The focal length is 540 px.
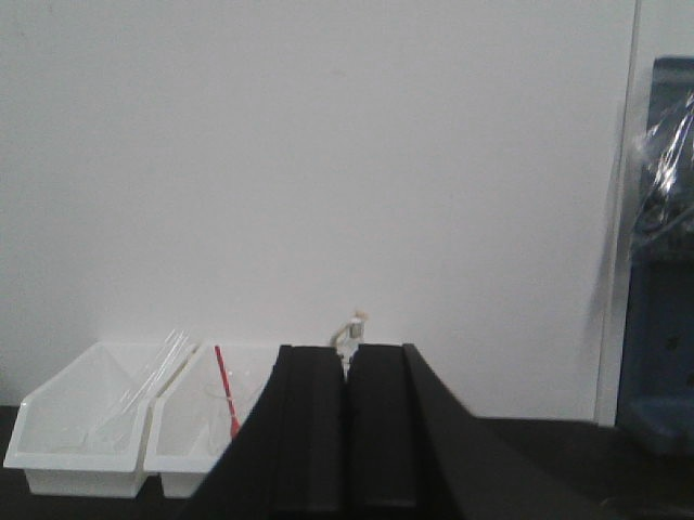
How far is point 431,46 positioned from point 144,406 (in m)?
0.59

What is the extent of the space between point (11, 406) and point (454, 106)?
0.83 metres

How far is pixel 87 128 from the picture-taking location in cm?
77.3

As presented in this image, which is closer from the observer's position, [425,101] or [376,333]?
[425,101]

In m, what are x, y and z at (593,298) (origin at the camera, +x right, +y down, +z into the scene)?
(0.362, 0.083, 0.788)

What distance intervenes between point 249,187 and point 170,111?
0.504 feet

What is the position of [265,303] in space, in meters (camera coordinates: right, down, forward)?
(-0.123, 0.094, 0.812)

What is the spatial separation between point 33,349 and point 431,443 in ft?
3.03

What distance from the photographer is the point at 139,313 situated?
823 millimetres

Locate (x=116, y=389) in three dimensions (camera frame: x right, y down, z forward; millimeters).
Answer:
(-341, 220, 801)

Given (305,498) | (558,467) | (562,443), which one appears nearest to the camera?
(305,498)

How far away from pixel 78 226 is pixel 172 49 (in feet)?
0.97

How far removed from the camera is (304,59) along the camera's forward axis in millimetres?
743

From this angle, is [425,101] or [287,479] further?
[425,101]

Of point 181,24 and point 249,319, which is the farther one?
point 249,319

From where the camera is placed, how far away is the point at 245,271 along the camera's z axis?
0.80m

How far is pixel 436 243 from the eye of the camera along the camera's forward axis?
78.2cm

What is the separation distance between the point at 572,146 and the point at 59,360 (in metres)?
0.83

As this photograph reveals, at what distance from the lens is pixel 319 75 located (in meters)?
0.75

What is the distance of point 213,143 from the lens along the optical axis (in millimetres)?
769

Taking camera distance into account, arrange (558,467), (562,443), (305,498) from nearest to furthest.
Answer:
(305,498), (558,467), (562,443)

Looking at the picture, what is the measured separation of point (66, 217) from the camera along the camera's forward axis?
0.80 meters

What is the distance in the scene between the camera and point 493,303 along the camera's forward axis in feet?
2.61
